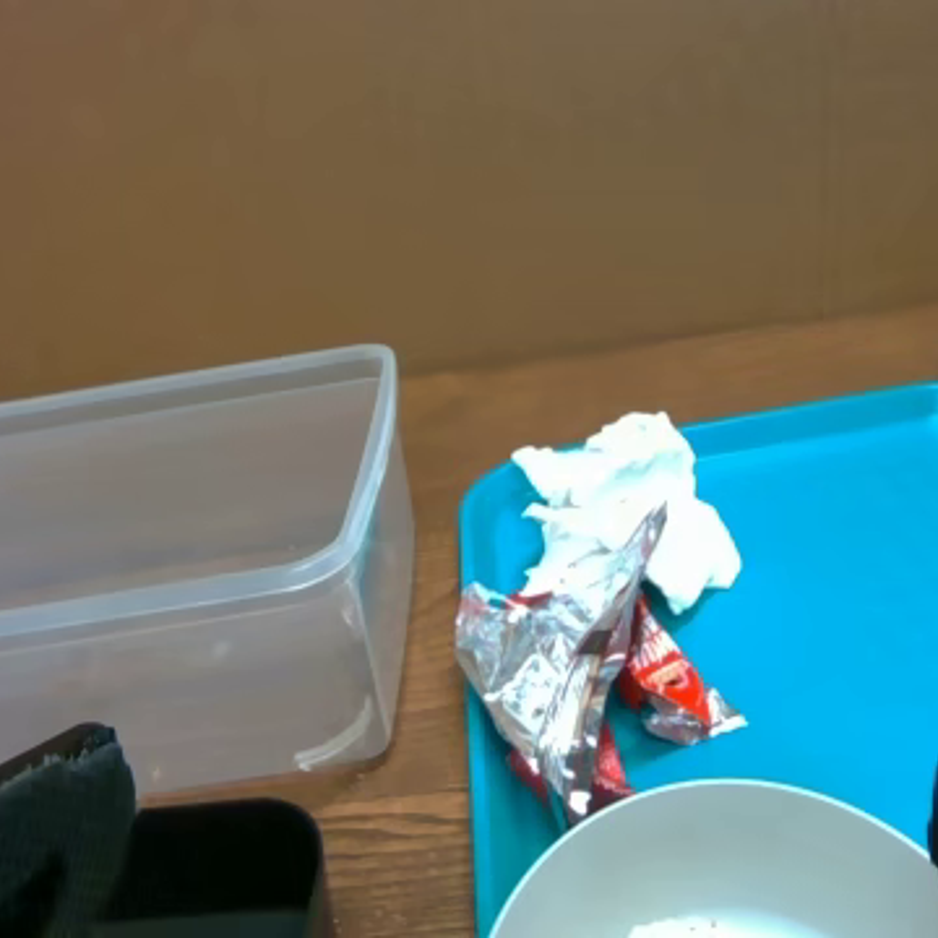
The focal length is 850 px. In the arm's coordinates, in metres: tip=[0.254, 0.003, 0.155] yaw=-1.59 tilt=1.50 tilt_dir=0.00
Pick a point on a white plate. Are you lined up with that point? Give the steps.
White plate: pixel (715, 858)
Spot straight below the gripper: below the image
Error right in the image ≈ 0.032 m
Error up in the image ≈ 0.080 m
Image right, in the arm's axes = (cos(yaw), sin(yaw)) = (cos(-1.59), sin(-1.59)) = (-0.019, -1.000)
Image up, in the arm's axes = (-sin(yaw), cos(yaw)) = (1.000, -0.019)
Move = error right × image right + error up × image up = 0.032 × (-0.019, -1.000) + 0.080 × (1.000, -0.019) = (0.079, -0.034) m
Goal = tip + move = (0.254, 0.003) + (0.079, -0.034) = (0.333, -0.031) m
Distance to move = √(0.079² + (-0.034)²) = 0.086 m
Lined up (within 0.02 m)? 0.086 ≥ 0.02, so no
